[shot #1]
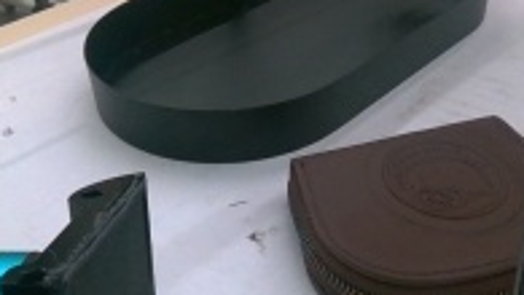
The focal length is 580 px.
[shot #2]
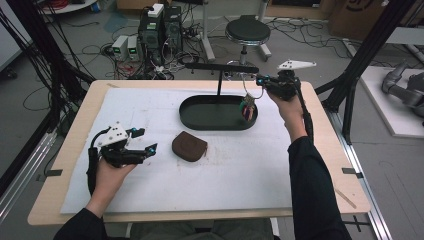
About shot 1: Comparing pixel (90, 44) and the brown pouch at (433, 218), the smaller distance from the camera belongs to the brown pouch at (433, 218).
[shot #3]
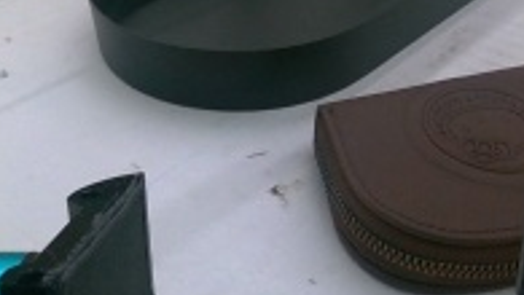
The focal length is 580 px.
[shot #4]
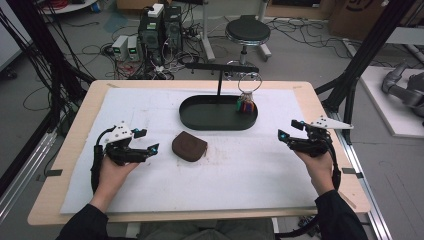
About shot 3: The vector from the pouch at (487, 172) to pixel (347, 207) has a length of 5 cm.
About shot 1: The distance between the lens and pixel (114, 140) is 30 cm.
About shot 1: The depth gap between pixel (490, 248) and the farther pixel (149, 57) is 17 cm.
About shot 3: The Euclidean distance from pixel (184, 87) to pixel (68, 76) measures 7 cm.
